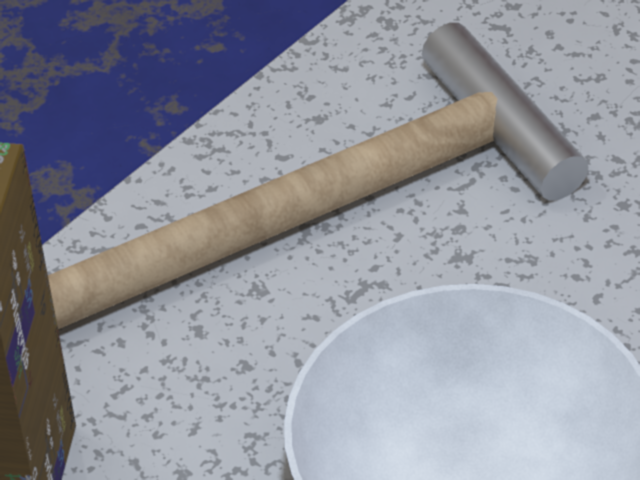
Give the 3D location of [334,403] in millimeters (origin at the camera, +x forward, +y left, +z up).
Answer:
(1010, -6, -71)

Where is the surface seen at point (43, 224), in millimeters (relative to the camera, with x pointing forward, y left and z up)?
(2156, 255, 14)

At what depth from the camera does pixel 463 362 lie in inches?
40.67

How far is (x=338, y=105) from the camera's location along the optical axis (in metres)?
1.17

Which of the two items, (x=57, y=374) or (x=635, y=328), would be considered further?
(x=635, y=328)

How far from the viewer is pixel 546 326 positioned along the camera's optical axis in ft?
3.35

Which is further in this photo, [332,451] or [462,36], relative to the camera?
[462,36]

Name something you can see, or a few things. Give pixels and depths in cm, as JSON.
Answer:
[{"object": "hammer", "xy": [340, 180], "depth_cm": 110.1}]

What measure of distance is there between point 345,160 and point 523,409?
158 millimetres

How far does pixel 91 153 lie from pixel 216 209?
1143 mm

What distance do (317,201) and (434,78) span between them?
0.385 ft

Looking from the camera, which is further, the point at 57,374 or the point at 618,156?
the point at 618,156

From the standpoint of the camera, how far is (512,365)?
3.379ft

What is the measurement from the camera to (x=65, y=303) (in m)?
1.06

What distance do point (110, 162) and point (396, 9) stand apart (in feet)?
3.35

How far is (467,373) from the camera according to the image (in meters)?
1.03

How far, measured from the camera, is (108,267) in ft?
3.50

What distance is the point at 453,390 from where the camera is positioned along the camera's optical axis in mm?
1032
